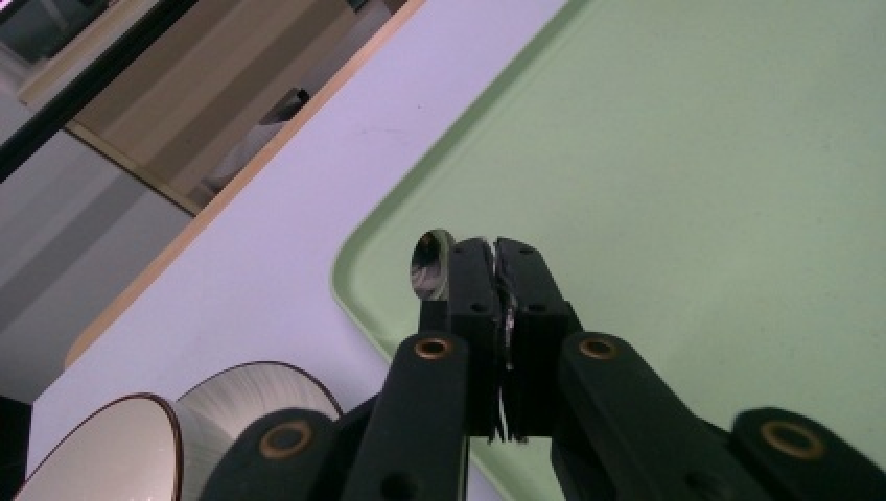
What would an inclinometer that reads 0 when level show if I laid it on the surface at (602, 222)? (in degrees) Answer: 0 degrees
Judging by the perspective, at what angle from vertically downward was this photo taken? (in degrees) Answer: 47 degrees
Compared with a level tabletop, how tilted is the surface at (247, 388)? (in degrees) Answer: 38 degrees
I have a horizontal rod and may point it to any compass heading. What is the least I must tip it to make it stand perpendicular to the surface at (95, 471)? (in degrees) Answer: 39 degrees
